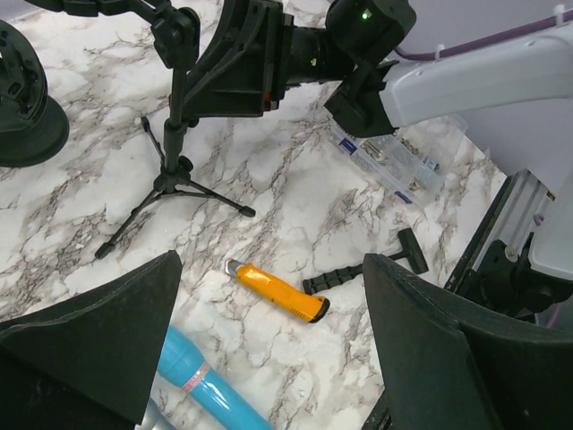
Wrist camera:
* **fingers to the black tripod stand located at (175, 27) forward along the gripper's pointing direction:** 151 millimeters
* **fingers to the orange utility knife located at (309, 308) forward along the gripper's pointing direction:** 116 millimeters
* **the black tripod stand left/right of gripper:** left
* **the orange utility knife left-right relation to gripper:** right
